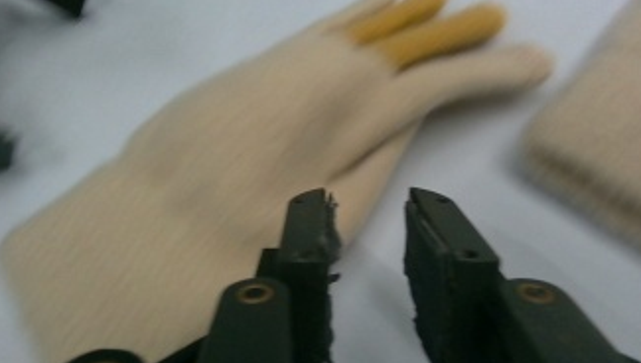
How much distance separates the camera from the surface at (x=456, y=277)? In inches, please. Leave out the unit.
2.8
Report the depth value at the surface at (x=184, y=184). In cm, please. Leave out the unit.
12.5
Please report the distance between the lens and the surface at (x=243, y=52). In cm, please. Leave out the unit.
19.7
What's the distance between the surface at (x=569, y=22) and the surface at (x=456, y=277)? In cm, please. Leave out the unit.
15.8
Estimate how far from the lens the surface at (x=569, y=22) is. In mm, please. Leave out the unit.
178
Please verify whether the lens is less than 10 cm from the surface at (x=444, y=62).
no
